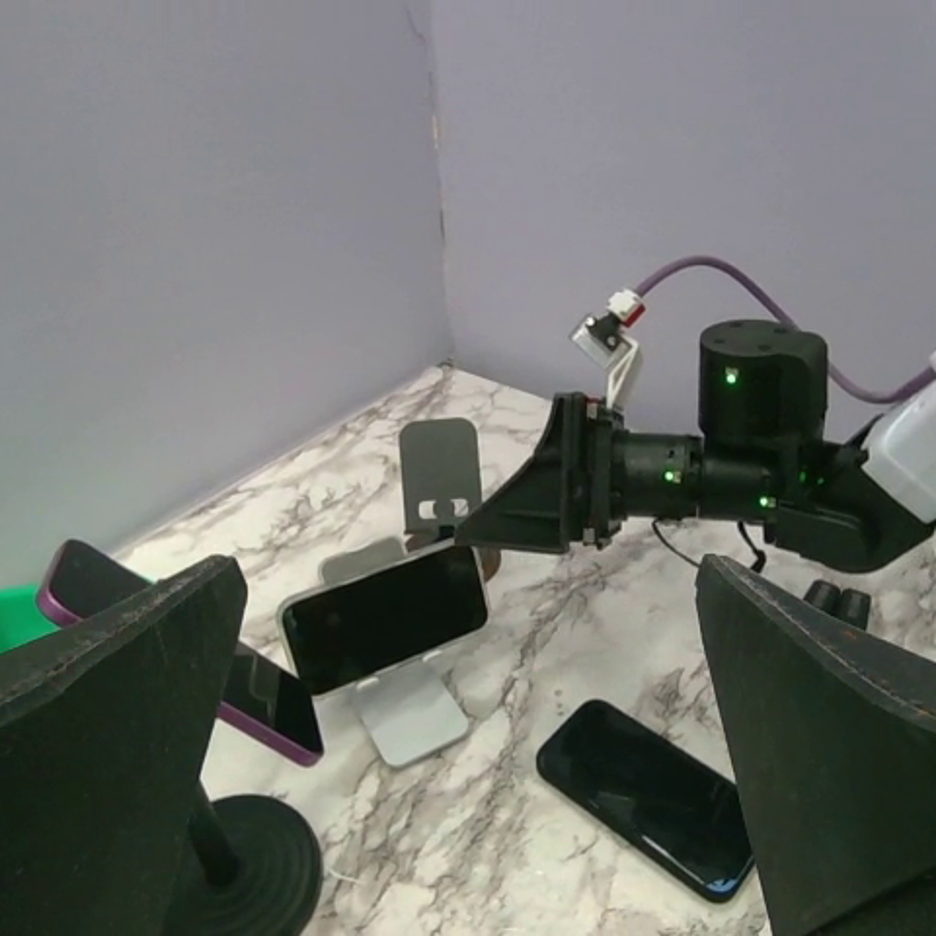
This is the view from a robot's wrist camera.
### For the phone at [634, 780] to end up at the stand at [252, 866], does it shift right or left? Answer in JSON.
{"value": "left"}

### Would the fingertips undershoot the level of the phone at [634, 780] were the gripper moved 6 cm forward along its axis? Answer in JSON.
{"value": true}

